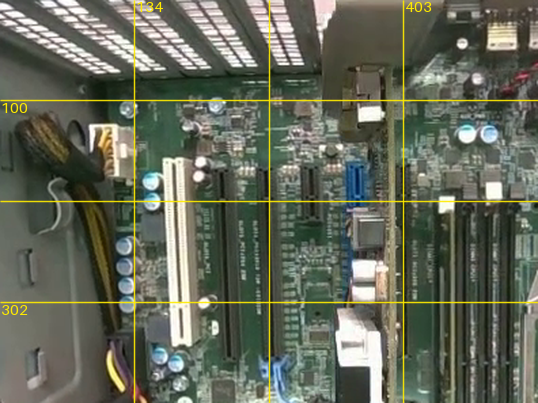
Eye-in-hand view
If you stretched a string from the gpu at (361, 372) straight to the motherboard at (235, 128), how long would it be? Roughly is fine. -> 16 centimeters
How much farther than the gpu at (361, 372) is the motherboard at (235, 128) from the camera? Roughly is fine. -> 13 centimeters
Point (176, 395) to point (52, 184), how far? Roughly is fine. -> 12 centimeters
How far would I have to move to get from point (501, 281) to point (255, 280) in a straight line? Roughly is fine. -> 12 centimeters
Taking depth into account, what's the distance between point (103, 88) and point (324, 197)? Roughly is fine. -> 12 centimeters
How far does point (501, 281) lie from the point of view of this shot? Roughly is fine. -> 24 centimeters
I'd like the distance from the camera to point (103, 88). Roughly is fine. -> 27 centimeters
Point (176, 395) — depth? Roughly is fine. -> 26 centimeters
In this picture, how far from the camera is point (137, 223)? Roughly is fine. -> 26 centimeters
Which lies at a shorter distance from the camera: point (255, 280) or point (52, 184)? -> Point (52, 184)
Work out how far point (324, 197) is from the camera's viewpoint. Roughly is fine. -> 25 centimeters
